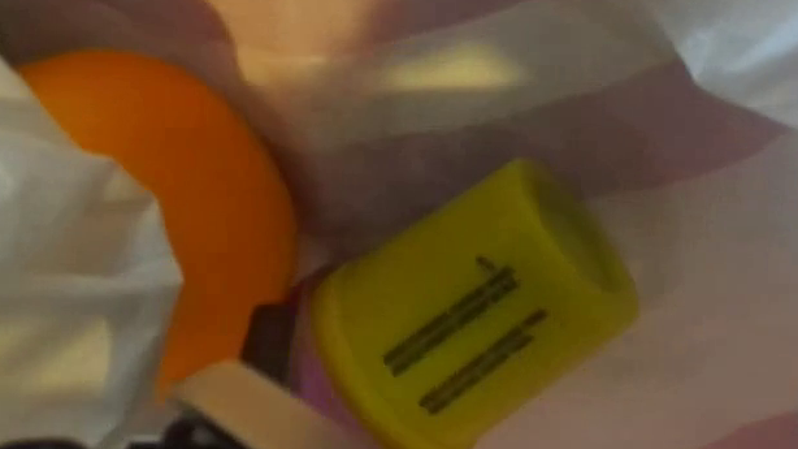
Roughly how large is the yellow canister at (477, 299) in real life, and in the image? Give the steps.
Real size: about 6.1 cm
Edge pixels: (346, 405), (588, 212)
Apparent size = sqrt((588 - 346)^2 + (405 - 212)^2) = 310 px
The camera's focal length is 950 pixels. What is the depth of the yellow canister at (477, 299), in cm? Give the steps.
Depth = focal length * real size / apparent size = 950 * 6.1 / 310 = 18.7 cm
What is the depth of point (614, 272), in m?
0.186
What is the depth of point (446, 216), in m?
0.184
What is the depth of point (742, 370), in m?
0.214
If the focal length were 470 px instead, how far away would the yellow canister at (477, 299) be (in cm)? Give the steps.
Depth = focal length * real size / apparent size = 470 * 6.1 / 310 = 9.2 cm
